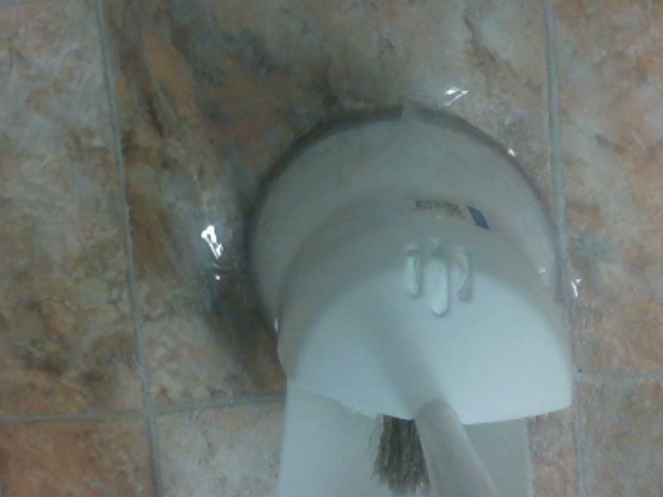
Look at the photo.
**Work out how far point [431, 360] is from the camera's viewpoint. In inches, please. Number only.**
12.8

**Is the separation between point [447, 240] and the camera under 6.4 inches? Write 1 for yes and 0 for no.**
0

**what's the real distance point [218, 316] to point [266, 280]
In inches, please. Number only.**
1.5

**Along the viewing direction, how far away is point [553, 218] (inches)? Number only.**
19.5

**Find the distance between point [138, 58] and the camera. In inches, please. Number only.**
19.0

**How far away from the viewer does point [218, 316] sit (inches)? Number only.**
20.1

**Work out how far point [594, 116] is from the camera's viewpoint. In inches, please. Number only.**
19.0

